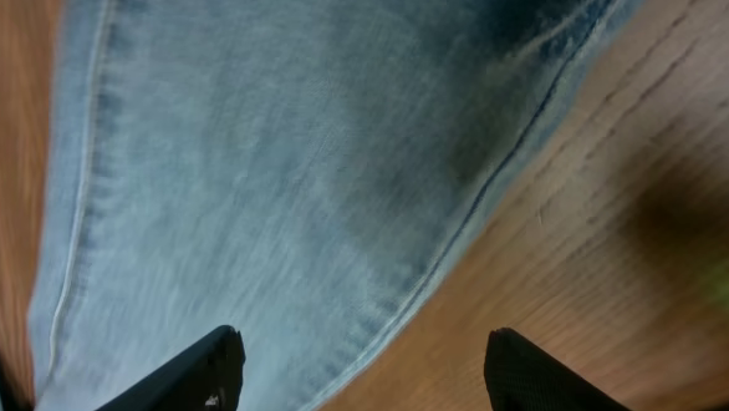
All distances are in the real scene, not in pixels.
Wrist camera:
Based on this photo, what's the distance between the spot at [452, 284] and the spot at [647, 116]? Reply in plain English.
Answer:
It comes to 8.3 cm.
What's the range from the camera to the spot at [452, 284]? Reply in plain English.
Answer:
About 15.4 cm from the camera.
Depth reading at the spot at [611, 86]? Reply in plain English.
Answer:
I'd say 10.1 cm.
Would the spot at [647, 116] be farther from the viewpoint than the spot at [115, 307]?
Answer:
No
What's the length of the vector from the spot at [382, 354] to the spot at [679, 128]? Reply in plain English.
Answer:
Just about 14.4 cm.
